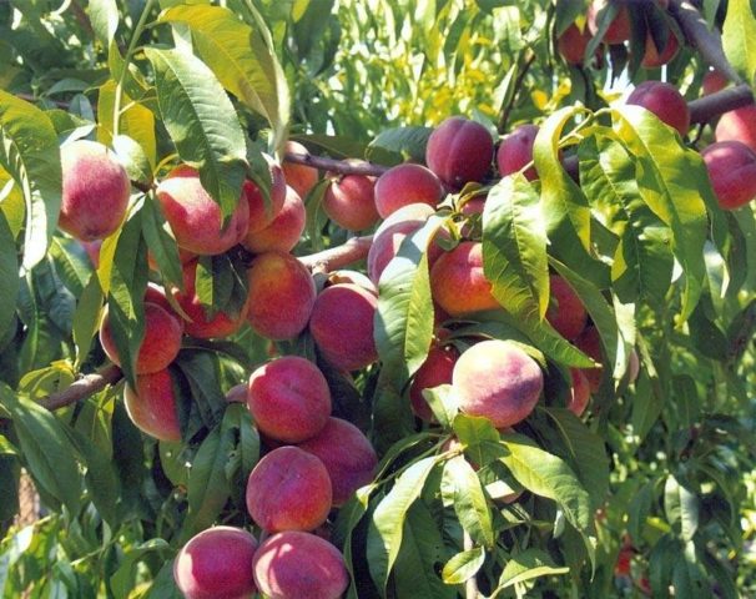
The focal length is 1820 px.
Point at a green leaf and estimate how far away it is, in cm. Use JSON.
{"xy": [201, 122], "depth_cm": 126.0}
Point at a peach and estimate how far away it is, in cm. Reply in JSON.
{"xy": [91, 191], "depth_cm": 127.1}
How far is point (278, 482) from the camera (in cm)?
130.8
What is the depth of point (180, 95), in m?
1.261
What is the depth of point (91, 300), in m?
1.392
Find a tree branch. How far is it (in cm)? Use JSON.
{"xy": [84, 387], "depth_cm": 139.8}
